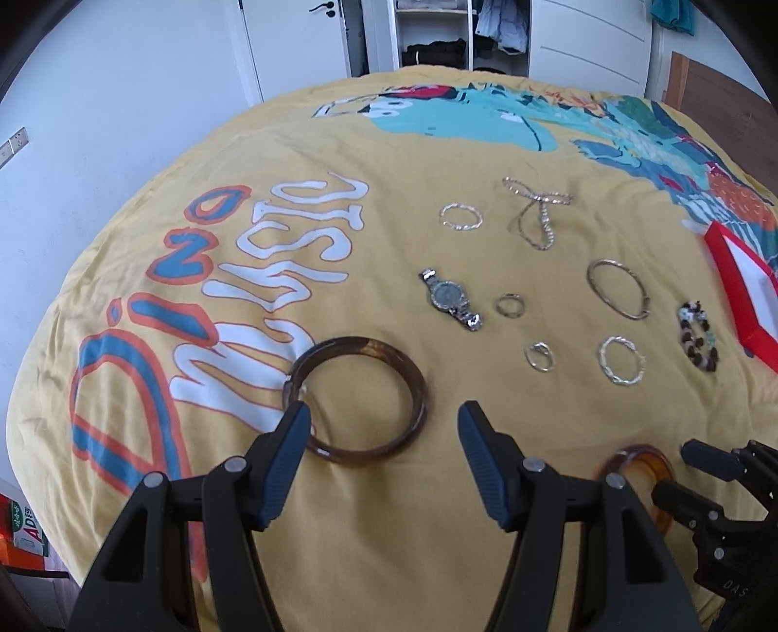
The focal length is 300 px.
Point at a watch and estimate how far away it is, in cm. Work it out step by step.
Position in the image: (447, 295)
Endpoints: (421, 278), (481, 318)
Size in pixels = √((481 − 421)² + (318 − 278)²) = 72 px
Actual size ≈ 5.0 cm
Depth = focal length × actual size / size in pixels = 300 × 5.0 / 72 = 20.8 cm
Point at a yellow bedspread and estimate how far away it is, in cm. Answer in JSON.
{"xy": [295, 229], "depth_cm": 24.9}
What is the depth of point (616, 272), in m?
0.205
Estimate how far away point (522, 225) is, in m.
0.241
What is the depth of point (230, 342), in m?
0.178
